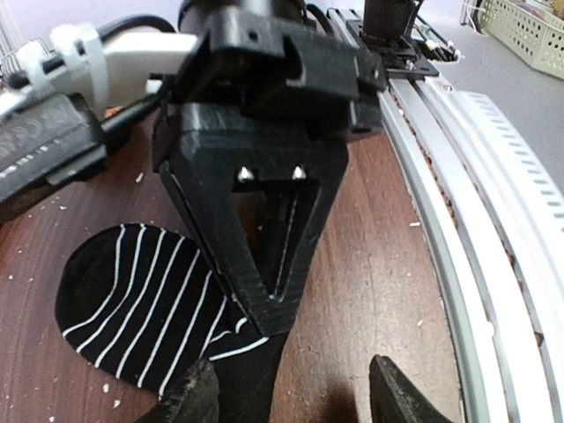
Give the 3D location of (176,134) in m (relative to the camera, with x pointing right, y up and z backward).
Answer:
(-0.035, 0.026, -0.085)

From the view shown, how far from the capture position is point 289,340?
0.407ft

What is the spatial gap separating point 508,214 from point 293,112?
6.30 inches

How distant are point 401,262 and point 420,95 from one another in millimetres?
190

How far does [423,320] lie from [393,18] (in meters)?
0.311

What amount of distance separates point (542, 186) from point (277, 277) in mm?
212

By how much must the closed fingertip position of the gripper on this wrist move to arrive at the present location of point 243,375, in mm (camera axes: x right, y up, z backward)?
(-19, -10, -13)

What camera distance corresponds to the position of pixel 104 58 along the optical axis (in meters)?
0.065

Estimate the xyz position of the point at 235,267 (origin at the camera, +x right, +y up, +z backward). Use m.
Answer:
(-0.018, -0.016, -0.097)

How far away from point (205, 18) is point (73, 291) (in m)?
0.153

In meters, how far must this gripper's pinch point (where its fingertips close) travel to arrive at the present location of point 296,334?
0.032

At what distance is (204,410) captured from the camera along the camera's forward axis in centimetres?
7.9

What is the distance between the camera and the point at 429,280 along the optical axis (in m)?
0.138

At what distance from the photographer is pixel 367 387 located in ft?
0.359

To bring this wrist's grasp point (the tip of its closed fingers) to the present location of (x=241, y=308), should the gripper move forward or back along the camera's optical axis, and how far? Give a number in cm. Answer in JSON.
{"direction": "forward", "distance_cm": 2.0}

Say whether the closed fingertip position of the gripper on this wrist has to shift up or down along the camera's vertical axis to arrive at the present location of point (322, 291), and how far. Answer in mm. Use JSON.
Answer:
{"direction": "up", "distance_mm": 18}

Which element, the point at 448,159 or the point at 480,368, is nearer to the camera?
the point at 480,368

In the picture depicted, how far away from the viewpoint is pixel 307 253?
4.45 inches

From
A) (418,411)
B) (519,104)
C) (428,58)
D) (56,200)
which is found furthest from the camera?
(428,58)

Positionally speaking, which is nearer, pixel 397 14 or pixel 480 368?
pixel 480 368

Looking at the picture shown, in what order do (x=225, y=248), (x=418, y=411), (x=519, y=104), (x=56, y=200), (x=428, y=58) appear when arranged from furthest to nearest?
(x=428, y=58)
(x=519, y=104)
(x=56, y=200)
(x=225, y=248)
(x=418, y=411)

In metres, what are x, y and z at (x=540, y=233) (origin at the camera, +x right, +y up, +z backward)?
(0.164, -0.009, -0.146)

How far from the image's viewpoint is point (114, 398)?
0.105m

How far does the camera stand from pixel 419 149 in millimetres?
198

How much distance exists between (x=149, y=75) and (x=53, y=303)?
14.5 cm

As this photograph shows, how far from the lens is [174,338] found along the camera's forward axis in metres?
0.121

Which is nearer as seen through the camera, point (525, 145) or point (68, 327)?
point (68, 327)
